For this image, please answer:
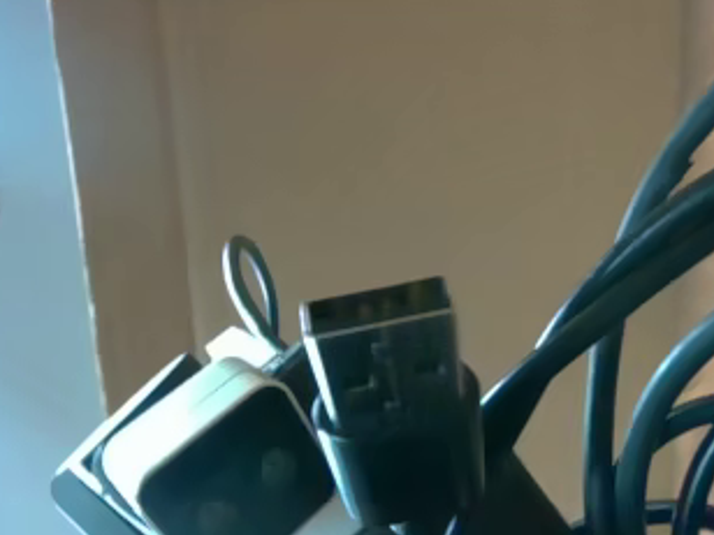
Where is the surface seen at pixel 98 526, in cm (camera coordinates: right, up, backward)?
(-9.3, -9.5, -27.8)

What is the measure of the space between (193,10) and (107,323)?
406 mm

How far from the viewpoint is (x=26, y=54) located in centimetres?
276.0

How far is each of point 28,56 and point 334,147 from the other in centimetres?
222.8

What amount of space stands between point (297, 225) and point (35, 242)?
2.181 metres

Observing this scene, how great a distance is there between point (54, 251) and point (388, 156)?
222.9cm

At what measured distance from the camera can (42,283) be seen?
9.304ft

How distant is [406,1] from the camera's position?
865 millimetres

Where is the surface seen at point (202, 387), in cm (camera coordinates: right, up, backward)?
(-3.6, -2.9, -18.0)

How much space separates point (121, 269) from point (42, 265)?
200.5 centimetres

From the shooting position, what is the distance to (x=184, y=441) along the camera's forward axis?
17.0 cm

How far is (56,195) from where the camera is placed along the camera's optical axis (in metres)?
2.805

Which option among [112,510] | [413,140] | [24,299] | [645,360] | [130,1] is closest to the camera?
[112,510]

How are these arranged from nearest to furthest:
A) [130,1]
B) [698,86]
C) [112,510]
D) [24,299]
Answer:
[112,510]
[698,86]
[130,1]
[24,299]

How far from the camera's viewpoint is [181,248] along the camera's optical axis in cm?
97.5

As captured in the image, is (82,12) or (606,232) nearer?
(606,232)

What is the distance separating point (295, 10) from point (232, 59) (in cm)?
9.5

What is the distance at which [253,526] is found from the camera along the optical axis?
7.08 inches

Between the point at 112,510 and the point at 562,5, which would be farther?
the point at 562,5

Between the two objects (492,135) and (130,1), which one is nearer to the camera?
(492,135)

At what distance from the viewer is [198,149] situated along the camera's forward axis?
0.956 m

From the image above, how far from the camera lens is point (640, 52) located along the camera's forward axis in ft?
2.645

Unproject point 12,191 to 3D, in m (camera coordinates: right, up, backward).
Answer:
(-1.207, 0.264, -2.827)
